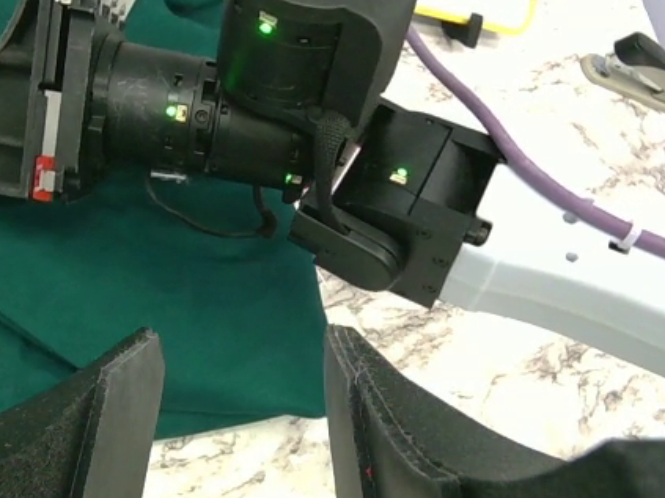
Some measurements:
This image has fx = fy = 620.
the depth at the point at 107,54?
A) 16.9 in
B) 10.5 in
B

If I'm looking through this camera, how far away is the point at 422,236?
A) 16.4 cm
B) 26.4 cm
B

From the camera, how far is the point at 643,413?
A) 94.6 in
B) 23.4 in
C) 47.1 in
B

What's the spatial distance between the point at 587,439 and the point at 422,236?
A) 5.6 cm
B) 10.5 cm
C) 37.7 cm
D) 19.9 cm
C

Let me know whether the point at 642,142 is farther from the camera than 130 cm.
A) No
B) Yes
A

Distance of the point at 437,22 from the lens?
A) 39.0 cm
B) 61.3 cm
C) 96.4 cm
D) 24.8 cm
B

